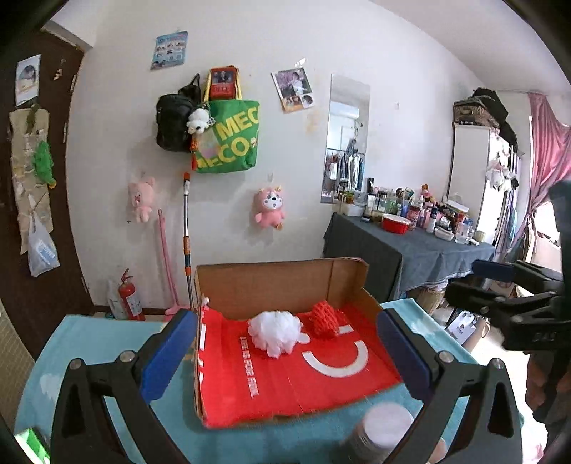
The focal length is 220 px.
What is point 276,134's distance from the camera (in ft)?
3.760

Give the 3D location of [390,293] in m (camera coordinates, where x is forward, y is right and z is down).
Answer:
(0.866, 0.455, 0.198)

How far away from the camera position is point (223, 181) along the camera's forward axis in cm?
117.8

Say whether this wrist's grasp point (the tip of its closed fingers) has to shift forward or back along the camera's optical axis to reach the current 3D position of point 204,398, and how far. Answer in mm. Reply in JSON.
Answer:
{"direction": "forward", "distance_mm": 114}

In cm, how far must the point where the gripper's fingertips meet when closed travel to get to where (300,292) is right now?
35.2

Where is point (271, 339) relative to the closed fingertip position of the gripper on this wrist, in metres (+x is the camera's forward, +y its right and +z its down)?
(0.223, -0.025, 0.124)

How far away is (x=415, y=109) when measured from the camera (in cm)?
125.0

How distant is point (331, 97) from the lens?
1.116 m

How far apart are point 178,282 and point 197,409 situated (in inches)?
50.73

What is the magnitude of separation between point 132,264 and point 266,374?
4.334 feet

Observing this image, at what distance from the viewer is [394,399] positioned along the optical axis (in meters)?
0.278

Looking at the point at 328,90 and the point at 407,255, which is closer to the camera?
the point at 407,255

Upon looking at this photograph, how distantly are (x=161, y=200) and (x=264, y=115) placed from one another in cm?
77.2

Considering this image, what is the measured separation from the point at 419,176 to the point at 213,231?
5.294 ft

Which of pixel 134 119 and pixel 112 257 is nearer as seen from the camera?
pixel 134 119

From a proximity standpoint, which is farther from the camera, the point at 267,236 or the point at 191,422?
the point at 267,236

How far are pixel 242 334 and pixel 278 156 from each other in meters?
1.057

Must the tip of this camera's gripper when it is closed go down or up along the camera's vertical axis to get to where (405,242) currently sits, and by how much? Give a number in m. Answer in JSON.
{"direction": "up", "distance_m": 0.063}

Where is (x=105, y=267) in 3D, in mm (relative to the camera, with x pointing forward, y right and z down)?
(1147, -1263, 138)

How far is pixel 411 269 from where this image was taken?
2.811 ft

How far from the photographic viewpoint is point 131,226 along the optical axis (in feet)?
3.652

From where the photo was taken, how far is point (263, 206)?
1.206 meters

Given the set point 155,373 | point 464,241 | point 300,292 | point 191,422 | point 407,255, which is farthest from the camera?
point 464,241

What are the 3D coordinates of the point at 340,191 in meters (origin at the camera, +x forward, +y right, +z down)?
(1.377, 0.359, -0.370)

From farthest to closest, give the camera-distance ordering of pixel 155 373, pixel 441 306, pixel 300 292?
pixel 441 306, pixel 300 292, pixel 155 373

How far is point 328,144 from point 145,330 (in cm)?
131.9

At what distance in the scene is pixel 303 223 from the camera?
140.3cm
